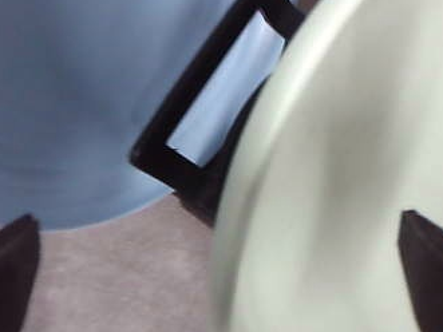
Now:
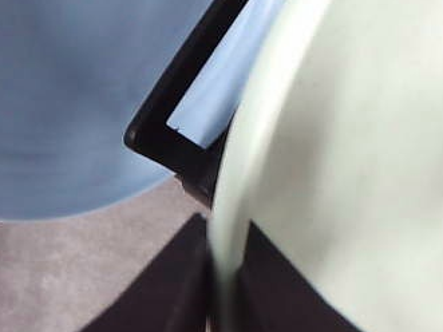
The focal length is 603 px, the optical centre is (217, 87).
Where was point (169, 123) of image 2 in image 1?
[168, 144]
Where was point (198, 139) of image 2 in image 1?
[195, 159]
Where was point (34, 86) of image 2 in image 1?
[49, 110]
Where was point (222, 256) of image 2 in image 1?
moved
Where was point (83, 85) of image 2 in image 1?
[92, 109]
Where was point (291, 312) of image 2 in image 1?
on the gripper
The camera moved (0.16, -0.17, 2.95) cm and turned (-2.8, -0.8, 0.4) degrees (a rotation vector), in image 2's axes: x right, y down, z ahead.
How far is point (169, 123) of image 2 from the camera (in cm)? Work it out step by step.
Match in image 1: (168, 144)
Lens distortion: small
Without the rotation = (168, 144) rotated by (2.8, 0.8, -0.4) degrees = (177, 115)
Parallax in x = 177 − 169 = 8 px, too small to triangulate
Depth ≈ 25.4 cm
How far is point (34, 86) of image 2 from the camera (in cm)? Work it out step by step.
Match in image 1: (49, 110)
Lens distortion: small
Without the rotation = (49, 110) rotated by (2.8, 0.8, -0.4) degrees = (58, 82)
Parallax in x = 58 − 34 = 24 px
Pixels from centre = 58 − 217 = -159 px
Depth = (focal length × move right − pixels from centre × move ahead) / parallax = (603 × 0.16 − (-159) × 2.95) / 24 = (96.48 − (-469.05)) / 24 = 565.53 / 24 = 23.6 cm
